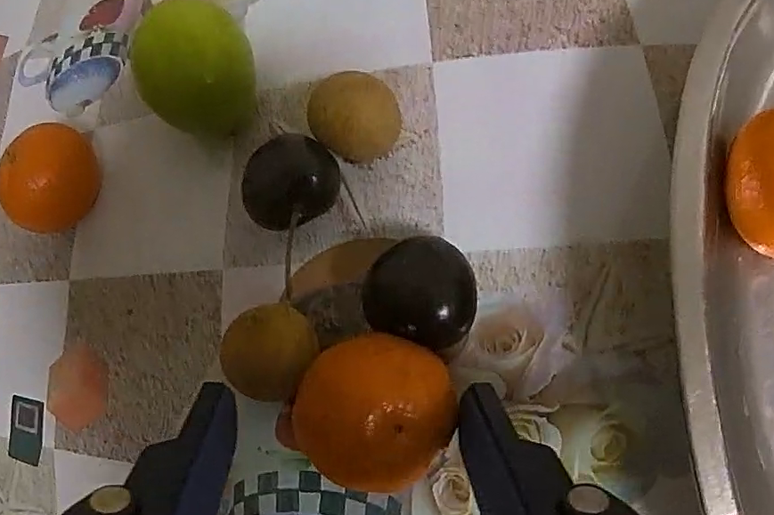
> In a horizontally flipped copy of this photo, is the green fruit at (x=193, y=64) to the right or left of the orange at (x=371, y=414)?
Right
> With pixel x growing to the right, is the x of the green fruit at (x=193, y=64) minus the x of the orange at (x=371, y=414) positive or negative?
Negative
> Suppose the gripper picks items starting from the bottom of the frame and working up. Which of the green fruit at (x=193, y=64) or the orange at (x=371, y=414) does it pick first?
The orange
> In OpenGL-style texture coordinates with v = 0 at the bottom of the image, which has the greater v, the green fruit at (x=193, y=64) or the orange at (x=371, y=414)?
The green fruit
